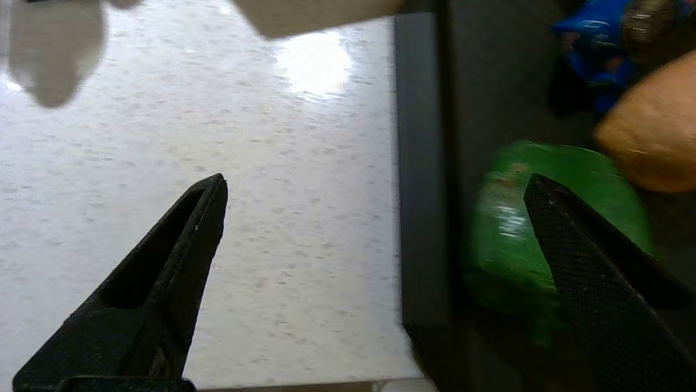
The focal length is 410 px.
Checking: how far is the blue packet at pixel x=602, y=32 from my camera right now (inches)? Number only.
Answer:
8.1
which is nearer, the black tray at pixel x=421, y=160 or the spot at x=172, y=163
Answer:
black tray at pixel x=421, y=160
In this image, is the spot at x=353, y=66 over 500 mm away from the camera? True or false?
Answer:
False.
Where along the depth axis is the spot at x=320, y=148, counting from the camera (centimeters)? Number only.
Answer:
25.3
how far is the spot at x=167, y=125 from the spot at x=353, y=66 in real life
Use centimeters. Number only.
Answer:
12.7
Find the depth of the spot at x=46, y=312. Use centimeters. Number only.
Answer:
24.6
